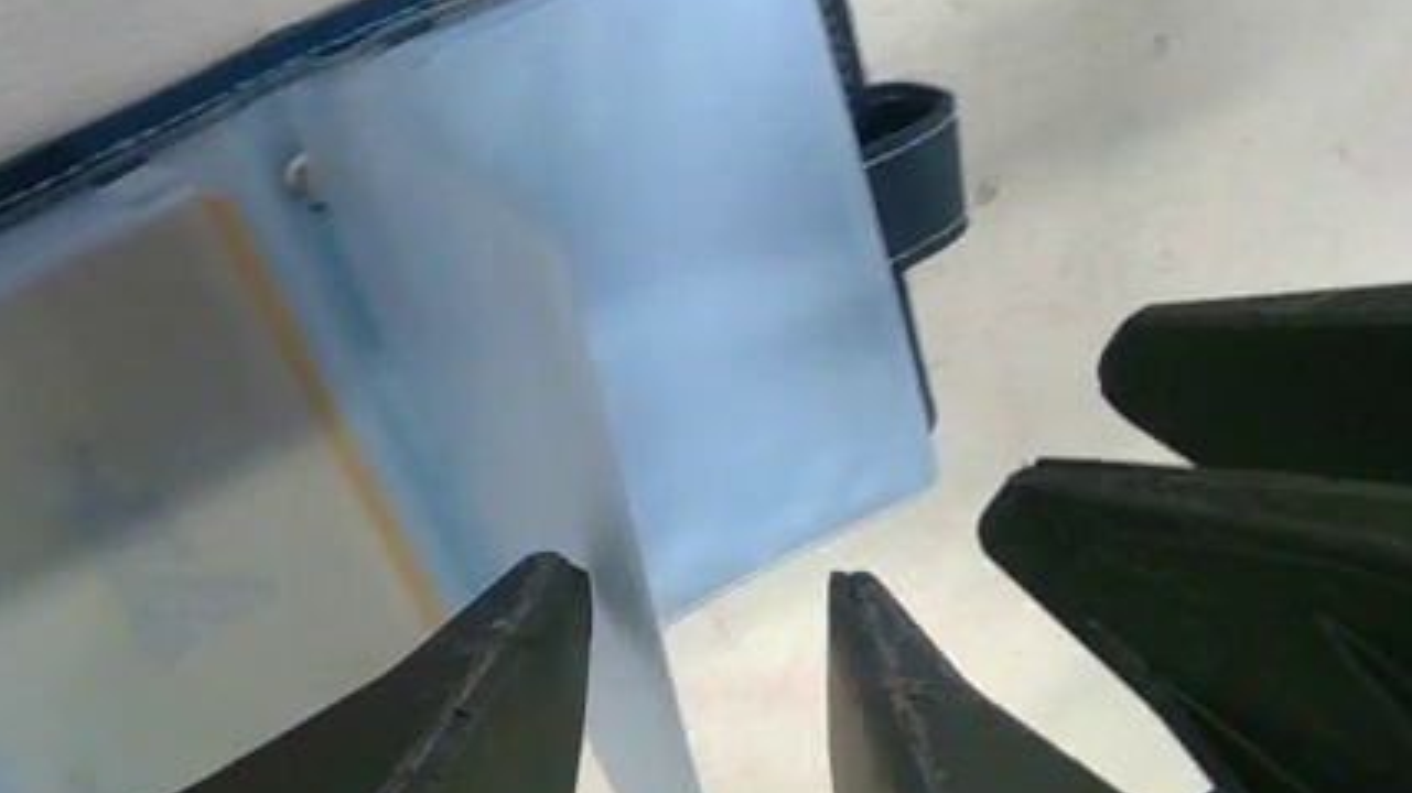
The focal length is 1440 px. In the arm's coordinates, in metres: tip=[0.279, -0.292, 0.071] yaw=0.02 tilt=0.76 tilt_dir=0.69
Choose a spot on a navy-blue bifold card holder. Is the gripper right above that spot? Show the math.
Navy-blue bifold card holder: at (61, 477)
Going straight down, the gripper lands at: (499, 437)
Gap right in the image ≈ -0.050 m
Gap up in the image ≈ 0.005 m, after correcting for the viewing angle (in raw pixels, the point is below the landing spot)
Image right, in the arm's axes = (cos(yaw), sin(yaw)) = (cos(0.02), sin(0.02)) = (1.000, 0.020)
Image up, in the arm's axes = (-sin(yaw), cos(yaw)) = (-0.020, 1.000)
Move = gap right × image right + gap up × image up = -0.050 × (1.000, 0.020) + 0.005 × (-0.020, 1.000) = (-0.050, 0.004) m
Target = tip + move = (0.279, -0.292) + (-0.050, 0.004) = (0.229, -0.288) m
Length of the move = √((-0.050)² + 0.004²) = 0.050 m
Lined up (within 0.02 m)? 0.050 ≥ 0.02, so no
